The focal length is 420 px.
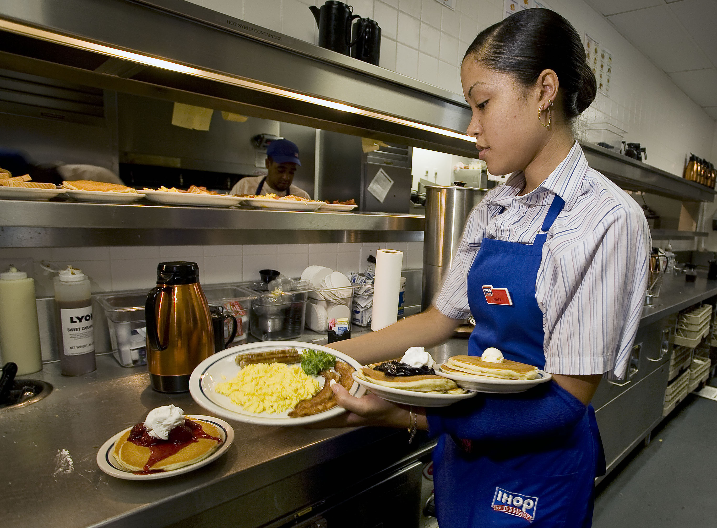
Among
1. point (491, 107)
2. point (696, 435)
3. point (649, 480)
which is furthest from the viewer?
point (696, 435)

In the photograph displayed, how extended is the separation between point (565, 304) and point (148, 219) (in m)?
1.14

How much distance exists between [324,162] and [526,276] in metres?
2.00

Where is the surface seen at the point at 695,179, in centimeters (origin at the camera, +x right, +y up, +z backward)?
(435, 109, -543)

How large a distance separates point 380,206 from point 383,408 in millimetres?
1675

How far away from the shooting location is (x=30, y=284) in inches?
50.5

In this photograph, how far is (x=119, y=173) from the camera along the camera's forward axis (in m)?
2.43

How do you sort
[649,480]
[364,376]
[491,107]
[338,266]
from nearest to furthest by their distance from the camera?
[364,376] < [491,107] < [338,266] < [649,480]

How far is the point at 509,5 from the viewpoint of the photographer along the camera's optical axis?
2770 millimetres

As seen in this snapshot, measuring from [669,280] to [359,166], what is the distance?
3613 millimetres

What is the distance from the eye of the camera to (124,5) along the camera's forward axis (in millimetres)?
918

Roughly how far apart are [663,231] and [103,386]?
5.09 meters

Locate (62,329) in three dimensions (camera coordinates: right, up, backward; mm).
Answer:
(-908, -202, -1293)

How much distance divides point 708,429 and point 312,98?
4.08 meters

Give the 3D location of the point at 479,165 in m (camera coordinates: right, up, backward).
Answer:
(0.89, 0.73, -3.11)

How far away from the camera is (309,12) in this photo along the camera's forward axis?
5.82 ft

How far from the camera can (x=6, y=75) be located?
5.96 feet

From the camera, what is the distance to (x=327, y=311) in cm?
185

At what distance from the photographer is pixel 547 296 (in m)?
0.92

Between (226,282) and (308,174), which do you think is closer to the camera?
(226,282)

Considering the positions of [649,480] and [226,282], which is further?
[649,480]

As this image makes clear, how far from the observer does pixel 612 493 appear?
8.45 feet

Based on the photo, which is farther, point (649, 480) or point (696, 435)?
point (696, 435)
